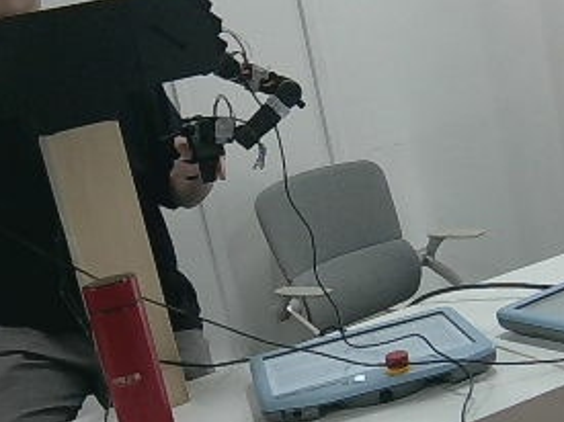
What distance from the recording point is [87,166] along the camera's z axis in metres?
1.234

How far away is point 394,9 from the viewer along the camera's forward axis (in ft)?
9.379

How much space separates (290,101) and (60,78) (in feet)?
1.064

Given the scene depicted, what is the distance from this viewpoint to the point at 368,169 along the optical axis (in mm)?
2648

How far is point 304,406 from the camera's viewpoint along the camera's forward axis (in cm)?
110.7

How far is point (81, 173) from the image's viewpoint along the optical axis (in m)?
1.232

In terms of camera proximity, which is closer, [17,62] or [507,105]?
[17,62]

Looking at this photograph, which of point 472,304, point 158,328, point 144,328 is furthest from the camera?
point 472,304

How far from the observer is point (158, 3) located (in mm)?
1252

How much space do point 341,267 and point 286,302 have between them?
0.220 meters

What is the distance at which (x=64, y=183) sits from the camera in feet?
4.027

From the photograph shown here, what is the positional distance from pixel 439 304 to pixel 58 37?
2.242 feet

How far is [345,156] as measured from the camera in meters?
2.815

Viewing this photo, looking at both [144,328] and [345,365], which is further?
[345,365]

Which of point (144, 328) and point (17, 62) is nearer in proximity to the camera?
point (144, 328)

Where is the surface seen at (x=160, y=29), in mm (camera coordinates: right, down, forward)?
(-157, -234, 1255)

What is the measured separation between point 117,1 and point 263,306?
160.0 centimetres

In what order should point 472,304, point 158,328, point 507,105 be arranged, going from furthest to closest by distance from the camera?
point 507,105, point 472,304, point 158,328

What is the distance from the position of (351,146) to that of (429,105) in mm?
292

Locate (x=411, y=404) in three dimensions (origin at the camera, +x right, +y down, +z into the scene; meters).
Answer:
(0.149, 0.224, 1.090)

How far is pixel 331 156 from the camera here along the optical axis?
110.15 inches

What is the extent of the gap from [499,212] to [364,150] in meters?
0.526

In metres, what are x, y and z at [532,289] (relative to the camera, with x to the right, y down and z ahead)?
(0.370, 0.117, 1.408)
